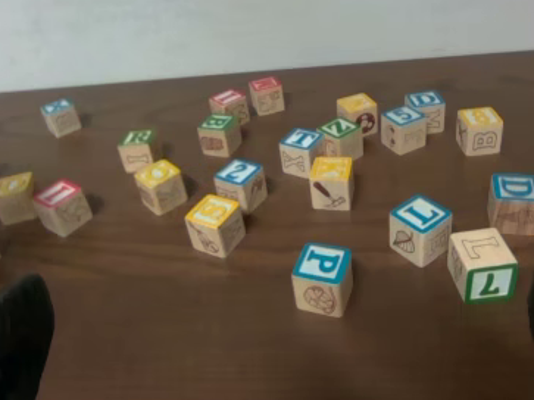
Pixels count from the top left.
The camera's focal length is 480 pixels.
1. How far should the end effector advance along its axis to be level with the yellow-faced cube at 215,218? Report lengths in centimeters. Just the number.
21.2
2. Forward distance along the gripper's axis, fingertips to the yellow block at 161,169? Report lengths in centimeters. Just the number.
27.9
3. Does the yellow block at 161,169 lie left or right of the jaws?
left
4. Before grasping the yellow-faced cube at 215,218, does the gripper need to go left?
yes
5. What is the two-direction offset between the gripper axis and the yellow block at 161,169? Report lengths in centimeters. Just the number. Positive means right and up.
-10.7, -11.3
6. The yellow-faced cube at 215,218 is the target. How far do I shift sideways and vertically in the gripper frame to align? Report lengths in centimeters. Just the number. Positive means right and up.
-5.2, -11.7
